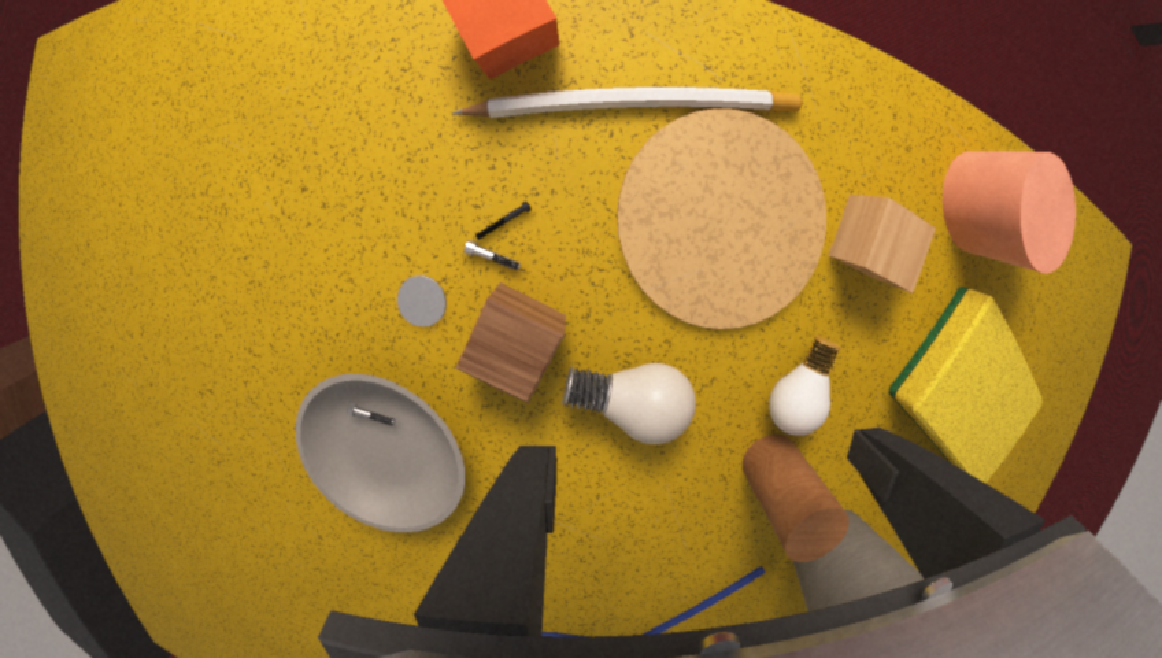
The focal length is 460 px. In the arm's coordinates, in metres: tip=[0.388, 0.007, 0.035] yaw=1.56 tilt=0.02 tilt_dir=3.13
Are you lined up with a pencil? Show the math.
Pencil: pixel (633, 100)
Spot straight below the gripper: (655, 334)
Offset right in the image: about -0.011 m
Offset up in the image: about 0.097 m
Image right, in the arm's axes = (cos(yaw), sin(yaw)) = (cos(1.56), sin(1.56)) = (0.011, 1.000)
Image up, in the arm's axes = (-sin(yaw), cos(yaw)) = (-1.000, 0.011)
Move = offset right * image right + offset up * image up = -0.011 * (0.011, 1.000) + 0.097 * (-1.000, 0.011) = (-0.097, -0.010) m
Goal = tip + move = (0.388, 0.007) + (-0.097, -0.010) = (0.291, -0.003) m
Length of the move = sqrt((-0.097)^2 + (-0.010)^2) = 0.098 m
Lined up (within 0.02 m)? 0.098 >= 0.02, so no
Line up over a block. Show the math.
Block: pixel (513, 342)
Spot straight below the gripper: (655, 334)
Offset right in the image: about -0.056 m
Offset up in the image: about 0.007 m
Image right, in the arm's axes = (cos(yaw), sin(yaw)) = (cos(1.56), sin(1.56)) = (0.011, 1.000)
Image up, in the arm's axes = (-sin(yaw), cos(yaw)) = (-1.000, 0.011)
Move = offset right * image right + offset up * image up = -0.056 * (0.011, 1.000) + 0.007 * (-1.000, 0.011) = (-0.008, -0.056) m
Goal = tip + move = (0.388, 0.007) + (-0.008, -0.056) = (0.380, -0.049) m
Length of the move = sqrt((-0.008)^2 + (-0.056)^2) = 0.057 m
Lined up before the move (within 0.02 m)? 0.057 >= 0.02, so no
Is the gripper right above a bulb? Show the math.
Bulb: pixel (636, 399)
Spot straight below the gripper: (655, 334)
Offset right in the image: about -0.011 m
Offset up in the image: about -0.016 m
Image right, in the arm's axes = (cos(yaw), sin(yaw)) = (cos(1.56), sin(1.56)) = (0.011, 1.000)
Image up, in the arm's axes = (-sin(yaw), cos(yaw)) = (-1.000, 0.011)
Move = offset right * image right + offset up * image up = -0.011 * (0.011, 1.000) + (-0.016) * (-1.000, 0.011) = (0.016, -0.011) m
Goal = tip + move = (0.388, 0.007) + (0.016, -0.011) = (0.404, -0.004) m
Length of the move = sqrt(0.016^2 + (-0.011)^2) = 0.019 m
Lined up (within 0.02 m)? 0.019 < 0.02, so yes
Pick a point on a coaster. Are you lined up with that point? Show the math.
Coaster: pixel (721, 218)
Spot straight below the gripper: (655, 334)
Offset right in the image: about 0.025 m
Offset up in the image: about 0.051 m
Image right, in the arm's axes = (cos(yaw), sin(yaw)) = (cos(1.56), sin(1.56)) = (0.011, 1.000)
Image up, in the arm's axes = (-sin(yaw), cos(yaw)) = (-1.000, 0.011)
Move = offset right * image right + offset up * image up = 0.025 * (0.011, 1.000) + 0.051 * (-1.000, 0.011) = (-0.051, 0.026) m
Goal = tip + move = (0.388, 0.007) + (-0.051, 0.026) = (0.337, 0.033) m
Length of the move = sqrt((-0.051)^2 + 0.026^2) = 0.057 m
Lined up (within 0.02 m)? 0.057 >= 0.02, so no
